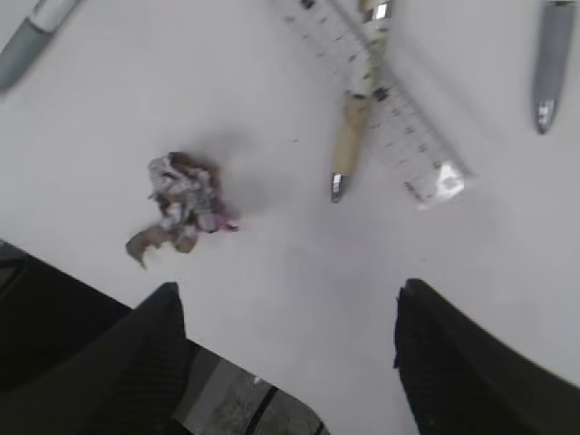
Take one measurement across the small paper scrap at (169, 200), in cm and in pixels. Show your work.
True size ≈ 4.7 cm
Opposite edges: (155, 159), (187, 252)
Size in pixels = √((187 - 155)² + (252 - 159)²) = 98 px
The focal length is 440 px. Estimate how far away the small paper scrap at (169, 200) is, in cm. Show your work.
Depth = focal length · true size / size in pixels = 440 · 4.7 / 98 = 21.1 cm
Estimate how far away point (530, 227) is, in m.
0.222
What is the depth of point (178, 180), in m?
0.213
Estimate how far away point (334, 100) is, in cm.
20.9
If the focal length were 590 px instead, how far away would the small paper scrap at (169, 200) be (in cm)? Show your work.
Depth = focal length · true size / size in pixels = 590 · 4.7 / 98 = 28.3 cm
